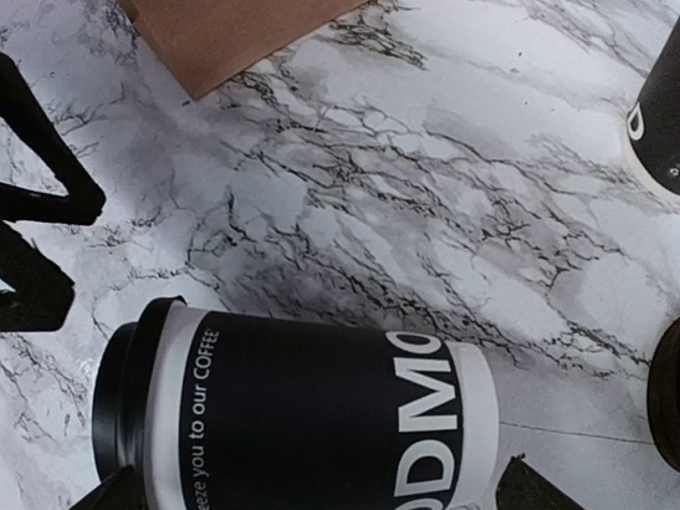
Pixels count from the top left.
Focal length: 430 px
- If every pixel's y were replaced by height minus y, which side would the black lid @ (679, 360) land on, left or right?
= right
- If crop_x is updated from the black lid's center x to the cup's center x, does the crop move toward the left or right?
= left
